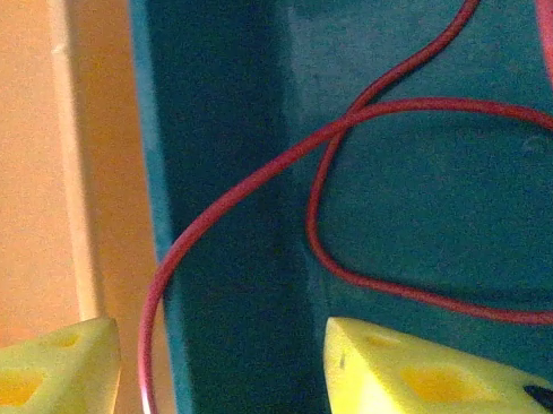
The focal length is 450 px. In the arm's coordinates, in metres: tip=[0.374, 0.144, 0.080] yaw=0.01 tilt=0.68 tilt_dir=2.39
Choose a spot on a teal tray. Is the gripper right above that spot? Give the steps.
Teal tray: pixel (209, 66)
Where the gripper would land: (315, 279)
Gap right in the picture ~ -0.016 m
Gap up in the picture ~ 0.063 m
Picture right, in the arm's axes = (cos(yaw), sin(yaw)) = (cos(0.01), sin(0.01)) = (1.000, 0.010)
Picture up, in the arm's axes = (-sin(yaw), cos(yaw)) = (-0.010, 1.000)
Move = gap right * picture right + gap up * picture up = -0.016 * (1.000, 0.010) + 0.063 * (-0.010, 1.000) = (-0.017, 0.063) m
New position = tip + move = (0.374, 0.144) + (-0.017, 0.063) = (0.357, 0.207) m
Distance to move = sqrt((-0.017)**2 + 0.063**2) = 0.065 m
Lined up (within 0.02 m)? 0.065 >= 0.02, so no
